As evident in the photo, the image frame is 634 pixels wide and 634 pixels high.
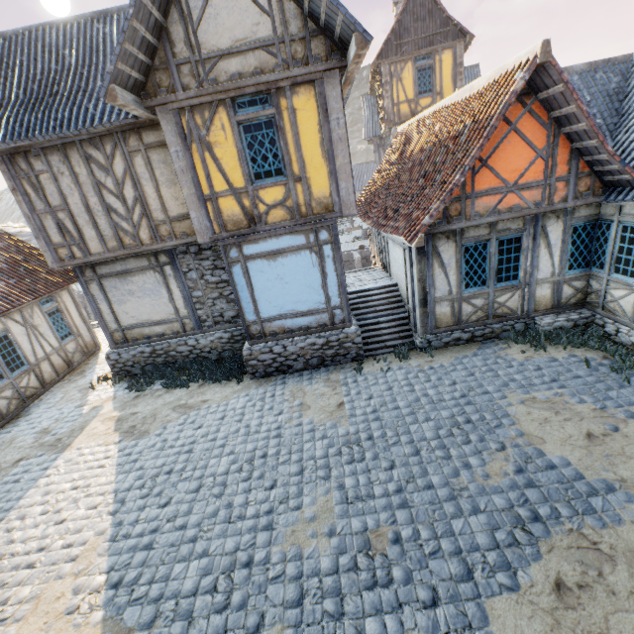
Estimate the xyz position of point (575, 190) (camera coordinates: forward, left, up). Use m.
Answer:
(7.11, -5.78, 2.83)

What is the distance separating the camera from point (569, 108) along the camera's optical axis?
237 inches

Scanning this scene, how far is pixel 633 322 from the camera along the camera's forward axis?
7.46 meters

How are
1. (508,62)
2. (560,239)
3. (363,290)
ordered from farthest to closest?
1. (363,290)
2. (560,239)
3. (508,62)

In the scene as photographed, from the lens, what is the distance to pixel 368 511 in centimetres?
504

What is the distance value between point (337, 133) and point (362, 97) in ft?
64.4

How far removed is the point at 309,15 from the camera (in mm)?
6344

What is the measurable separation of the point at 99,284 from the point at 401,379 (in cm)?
941

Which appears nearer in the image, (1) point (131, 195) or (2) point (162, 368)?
(1) point (131, 195)

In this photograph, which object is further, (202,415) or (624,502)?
(202,415)

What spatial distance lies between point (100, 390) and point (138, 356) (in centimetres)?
155

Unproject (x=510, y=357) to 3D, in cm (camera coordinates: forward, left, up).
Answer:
(803, -491, -102)

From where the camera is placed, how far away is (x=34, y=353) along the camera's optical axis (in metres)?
10.8

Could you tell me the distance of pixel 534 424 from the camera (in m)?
6.00

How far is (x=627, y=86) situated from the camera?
805 cm

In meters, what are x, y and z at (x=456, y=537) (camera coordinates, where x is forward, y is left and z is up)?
(4.47, -1.96, -3.11)

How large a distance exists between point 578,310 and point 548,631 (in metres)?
7.90

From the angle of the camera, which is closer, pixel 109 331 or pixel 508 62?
pixel 508 62

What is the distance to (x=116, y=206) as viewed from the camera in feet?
27.8

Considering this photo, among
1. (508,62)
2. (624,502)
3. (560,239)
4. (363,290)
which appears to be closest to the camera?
(624,502)

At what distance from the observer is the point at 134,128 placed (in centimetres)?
776

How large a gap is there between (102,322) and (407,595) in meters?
10.8

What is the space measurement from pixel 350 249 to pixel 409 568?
68.7 feet
